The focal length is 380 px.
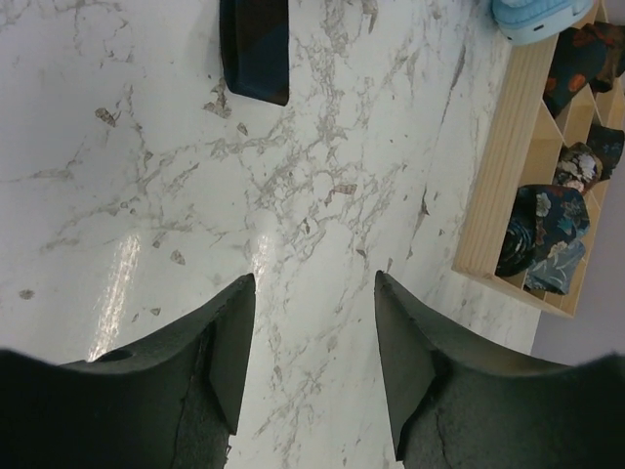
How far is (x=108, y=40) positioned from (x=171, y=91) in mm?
36

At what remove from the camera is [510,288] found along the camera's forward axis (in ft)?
1.585

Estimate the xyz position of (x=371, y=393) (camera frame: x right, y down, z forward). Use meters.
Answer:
(0.055, 0.161, 0.391)

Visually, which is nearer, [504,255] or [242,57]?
[242,57]

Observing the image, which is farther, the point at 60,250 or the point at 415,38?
the point at 415,38

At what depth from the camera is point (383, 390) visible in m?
0.406

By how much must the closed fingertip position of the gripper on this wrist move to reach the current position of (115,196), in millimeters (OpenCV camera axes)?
(-105, -39, 51)

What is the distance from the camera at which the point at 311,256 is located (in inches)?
11.90

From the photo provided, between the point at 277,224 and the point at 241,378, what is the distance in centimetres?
16.1

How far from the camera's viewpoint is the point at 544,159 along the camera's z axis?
521 millimetres

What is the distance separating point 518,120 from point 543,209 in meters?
0.115

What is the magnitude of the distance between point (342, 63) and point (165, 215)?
176 millimetres

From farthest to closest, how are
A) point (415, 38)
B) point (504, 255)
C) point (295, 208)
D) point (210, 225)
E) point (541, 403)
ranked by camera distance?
point (504, 255)
point (415, 38)
point (295, 208)
point (210, 225)
point (541, 403)

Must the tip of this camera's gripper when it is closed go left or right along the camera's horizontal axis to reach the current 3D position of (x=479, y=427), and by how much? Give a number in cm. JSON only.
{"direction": "right", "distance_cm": 2.6}

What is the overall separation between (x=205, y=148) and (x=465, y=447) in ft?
0.687

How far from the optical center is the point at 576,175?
0.508 m

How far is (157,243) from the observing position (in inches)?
8.63

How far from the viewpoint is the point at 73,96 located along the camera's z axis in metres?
0.181

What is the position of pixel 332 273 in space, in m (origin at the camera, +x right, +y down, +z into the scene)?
(0.012, 0.031, 0.322)

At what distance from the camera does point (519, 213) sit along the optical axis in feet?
1.428

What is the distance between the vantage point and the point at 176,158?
0.219m

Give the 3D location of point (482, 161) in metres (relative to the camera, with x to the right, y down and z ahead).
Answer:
(0.204, -0.092, 0.471)

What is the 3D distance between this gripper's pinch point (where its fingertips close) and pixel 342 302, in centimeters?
19.4

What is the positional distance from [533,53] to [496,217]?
20.8cm

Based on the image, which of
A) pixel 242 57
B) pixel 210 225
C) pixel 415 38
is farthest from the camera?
pixel 415 38

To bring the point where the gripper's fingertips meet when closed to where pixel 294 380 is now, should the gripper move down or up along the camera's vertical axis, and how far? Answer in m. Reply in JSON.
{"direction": "down", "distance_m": 0.100}

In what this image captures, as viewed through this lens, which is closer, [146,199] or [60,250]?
[60,250]
